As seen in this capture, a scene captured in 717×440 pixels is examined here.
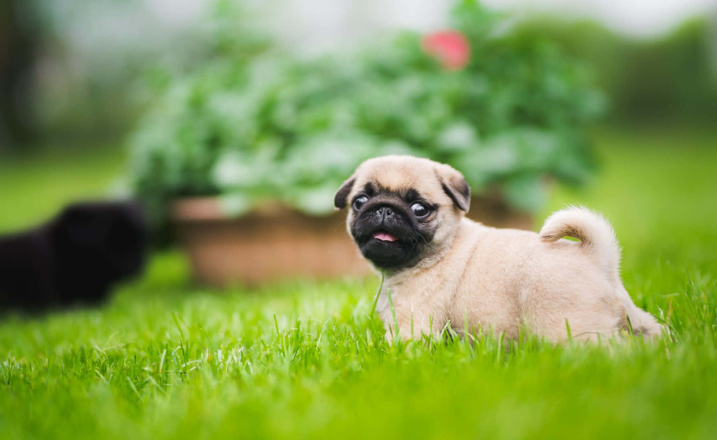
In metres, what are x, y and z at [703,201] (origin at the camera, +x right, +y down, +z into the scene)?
(4.35, -0.24, 6.82)

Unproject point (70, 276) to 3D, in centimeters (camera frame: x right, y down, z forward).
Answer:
(-222, 44, 415)

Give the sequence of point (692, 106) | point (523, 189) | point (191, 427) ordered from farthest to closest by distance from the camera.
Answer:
1. point (692, 106)
2. point (523, 189)
3. point (191, 427)

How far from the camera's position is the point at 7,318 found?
380 centimetres

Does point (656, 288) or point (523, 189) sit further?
point (523, 189)

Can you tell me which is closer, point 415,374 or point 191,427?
point 191,427

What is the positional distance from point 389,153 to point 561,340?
2163 mm

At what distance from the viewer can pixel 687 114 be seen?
50.0 ft

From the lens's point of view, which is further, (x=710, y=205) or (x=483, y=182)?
(x=710, y=205)

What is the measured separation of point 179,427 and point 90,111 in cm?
2046

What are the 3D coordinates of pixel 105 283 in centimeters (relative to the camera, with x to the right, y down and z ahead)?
(-199, 50, 424)

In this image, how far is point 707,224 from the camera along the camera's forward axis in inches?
204

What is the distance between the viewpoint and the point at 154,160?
4682mm

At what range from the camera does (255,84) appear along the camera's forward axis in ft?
15.7

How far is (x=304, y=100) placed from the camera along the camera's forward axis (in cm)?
473

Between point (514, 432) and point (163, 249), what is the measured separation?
4395mm

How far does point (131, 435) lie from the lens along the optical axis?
4.64ft

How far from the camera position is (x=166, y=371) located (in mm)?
2067

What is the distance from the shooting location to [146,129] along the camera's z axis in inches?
199

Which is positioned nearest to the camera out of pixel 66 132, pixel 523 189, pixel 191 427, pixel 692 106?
pixel 191 427

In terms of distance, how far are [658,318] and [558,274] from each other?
1.94 feet

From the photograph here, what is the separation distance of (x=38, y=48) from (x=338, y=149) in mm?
18721

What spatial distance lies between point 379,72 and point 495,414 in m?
3.96
